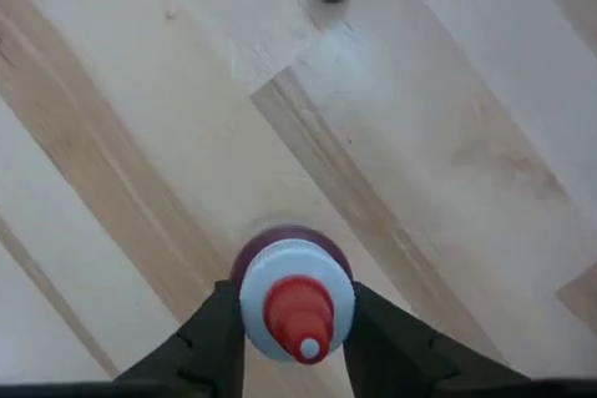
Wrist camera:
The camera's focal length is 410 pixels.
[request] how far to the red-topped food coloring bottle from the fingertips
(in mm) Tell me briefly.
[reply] The red-topped food coloring bottle is 25mm away.
